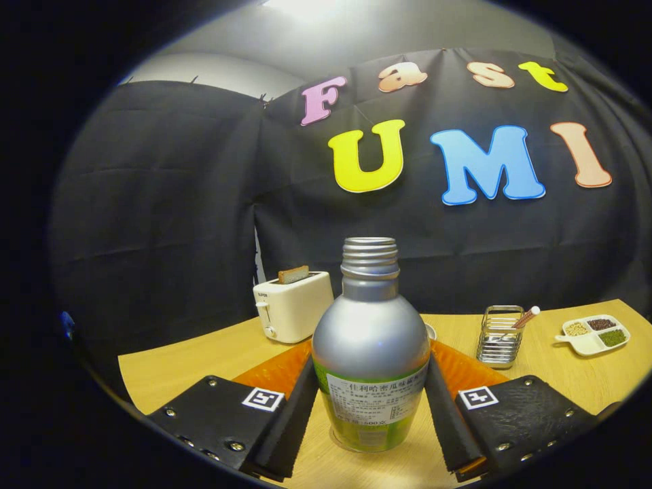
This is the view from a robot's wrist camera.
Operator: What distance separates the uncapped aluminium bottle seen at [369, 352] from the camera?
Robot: roughly 8.2 cm
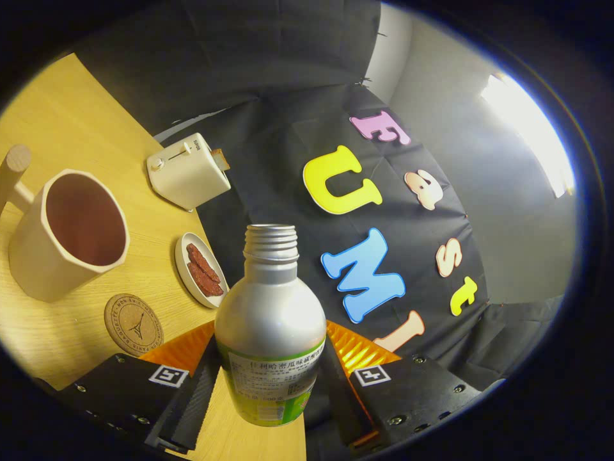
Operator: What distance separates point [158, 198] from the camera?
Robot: roughly 38.9 cm
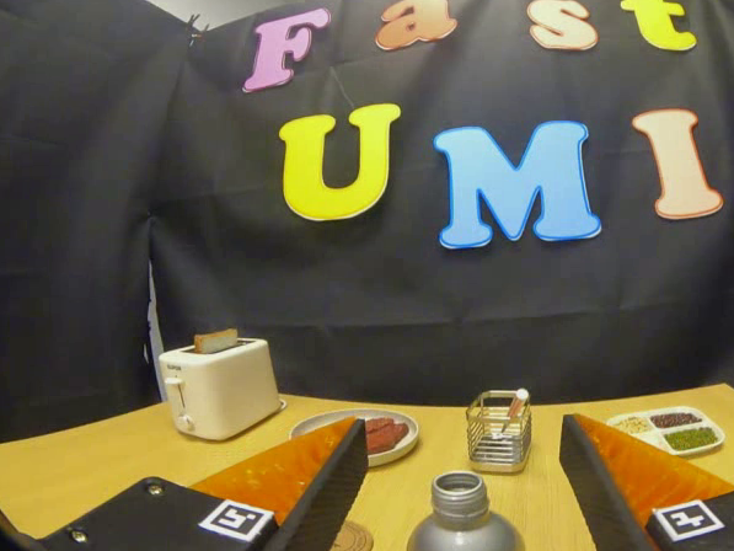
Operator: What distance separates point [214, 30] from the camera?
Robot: roughly 118.0 cm
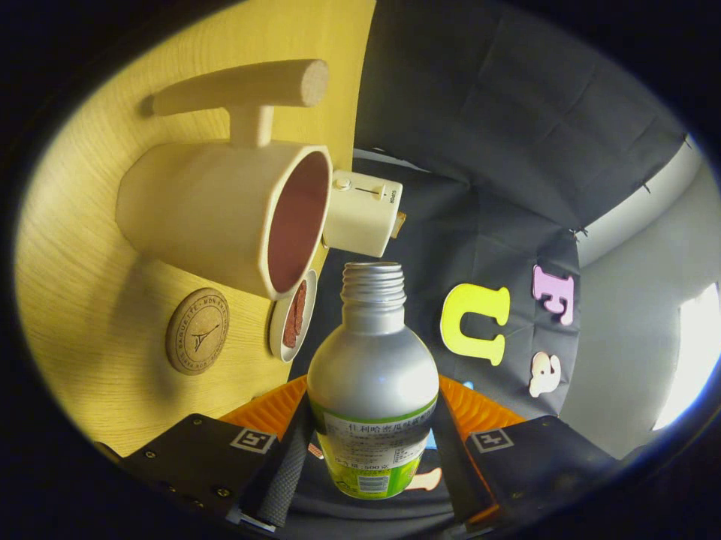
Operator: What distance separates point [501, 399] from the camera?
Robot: roughly 68.8 cm
